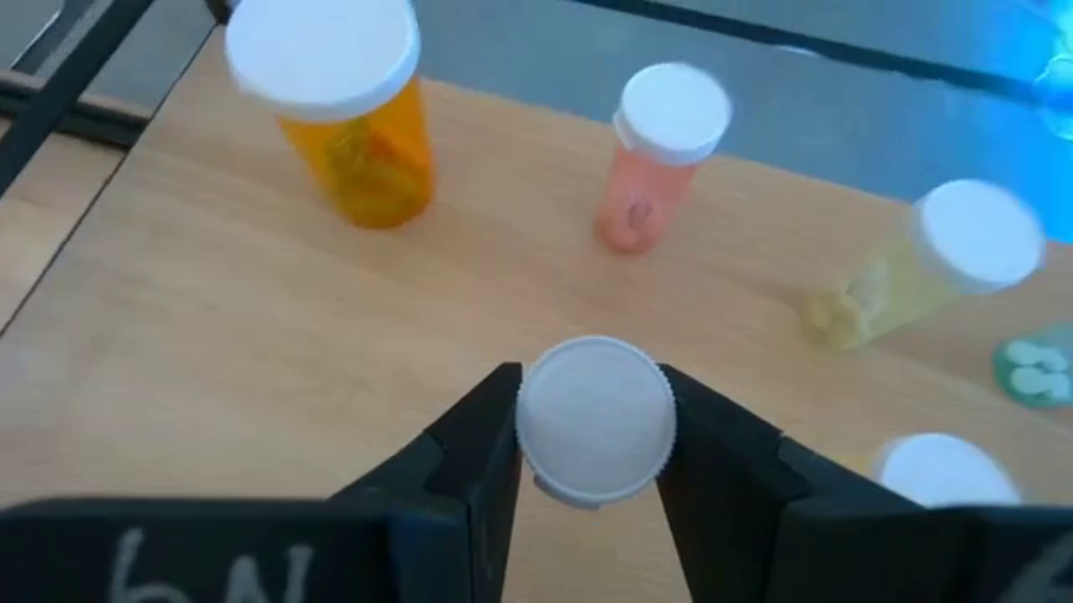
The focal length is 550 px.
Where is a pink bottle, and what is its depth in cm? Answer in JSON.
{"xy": [653, 159], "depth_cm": 13.5}
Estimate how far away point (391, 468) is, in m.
0.07
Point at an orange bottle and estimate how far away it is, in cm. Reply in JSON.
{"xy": [344, 124], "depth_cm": 13.6}
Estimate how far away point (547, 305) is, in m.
0.17
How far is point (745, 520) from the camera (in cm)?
6.9
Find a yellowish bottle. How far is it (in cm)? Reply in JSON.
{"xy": [914, 267], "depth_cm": 12.6}
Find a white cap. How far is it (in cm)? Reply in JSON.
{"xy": [597, 453], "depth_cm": 8.7}
